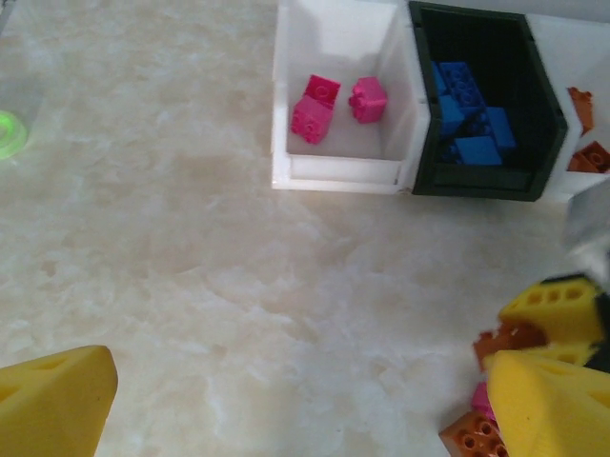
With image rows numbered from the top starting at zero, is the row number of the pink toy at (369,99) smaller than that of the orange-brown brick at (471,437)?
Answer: yes
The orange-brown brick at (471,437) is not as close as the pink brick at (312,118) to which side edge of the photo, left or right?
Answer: left
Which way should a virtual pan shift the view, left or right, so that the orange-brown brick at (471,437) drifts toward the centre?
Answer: right
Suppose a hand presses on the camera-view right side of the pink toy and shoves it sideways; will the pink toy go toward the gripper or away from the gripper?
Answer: toward the gripper
